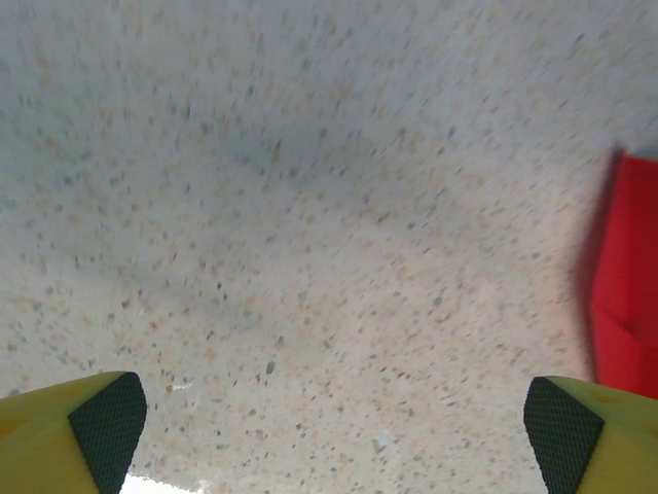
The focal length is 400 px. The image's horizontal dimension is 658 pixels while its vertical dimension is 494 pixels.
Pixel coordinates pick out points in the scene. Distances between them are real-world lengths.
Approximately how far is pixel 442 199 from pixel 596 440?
0.141 metres

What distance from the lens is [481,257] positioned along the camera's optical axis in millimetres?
203

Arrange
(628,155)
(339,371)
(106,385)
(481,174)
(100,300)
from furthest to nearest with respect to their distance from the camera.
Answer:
(628,155) → (481,174) → (339,371) → (100,300) → (106,385)

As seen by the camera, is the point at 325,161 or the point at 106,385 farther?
the point at 325,161

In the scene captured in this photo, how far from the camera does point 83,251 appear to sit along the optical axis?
0.507 feet

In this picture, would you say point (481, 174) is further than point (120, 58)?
Yes

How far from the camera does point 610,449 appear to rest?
6.6cm

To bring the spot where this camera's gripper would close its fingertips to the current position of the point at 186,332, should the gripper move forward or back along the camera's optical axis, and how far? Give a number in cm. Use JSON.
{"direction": "forward", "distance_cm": 7.1}

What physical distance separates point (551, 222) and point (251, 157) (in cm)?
16.2

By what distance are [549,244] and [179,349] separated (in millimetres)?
192

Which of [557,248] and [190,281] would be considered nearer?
[190,281]

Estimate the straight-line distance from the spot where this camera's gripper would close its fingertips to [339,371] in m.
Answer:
0.091

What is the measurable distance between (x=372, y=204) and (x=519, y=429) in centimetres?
14.0

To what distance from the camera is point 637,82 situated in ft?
0.771

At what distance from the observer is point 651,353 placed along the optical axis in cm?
21.9

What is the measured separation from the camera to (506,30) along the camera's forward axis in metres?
0.211

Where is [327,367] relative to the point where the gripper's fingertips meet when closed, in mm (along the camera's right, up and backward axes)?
(-2, -20, -86)

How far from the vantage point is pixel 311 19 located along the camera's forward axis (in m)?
0.182

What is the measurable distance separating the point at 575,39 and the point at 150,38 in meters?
0.223

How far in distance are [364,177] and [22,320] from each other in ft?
0.491

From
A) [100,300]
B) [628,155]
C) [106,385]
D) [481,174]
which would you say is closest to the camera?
[106,385]

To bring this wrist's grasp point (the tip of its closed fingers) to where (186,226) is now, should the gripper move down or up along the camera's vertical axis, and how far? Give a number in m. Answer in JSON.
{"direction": "up", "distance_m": 0.042}

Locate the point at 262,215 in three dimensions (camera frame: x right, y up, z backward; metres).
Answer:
(-0.029, 0.013, -0.174)

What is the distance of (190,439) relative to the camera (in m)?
0.163

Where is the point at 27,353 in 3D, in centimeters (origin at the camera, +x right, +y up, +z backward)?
(-11.3, -4.0, -14.9)

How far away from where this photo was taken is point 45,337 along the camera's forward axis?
150mm

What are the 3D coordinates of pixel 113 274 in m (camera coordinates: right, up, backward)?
(-0.085, -0.011, -0.157)
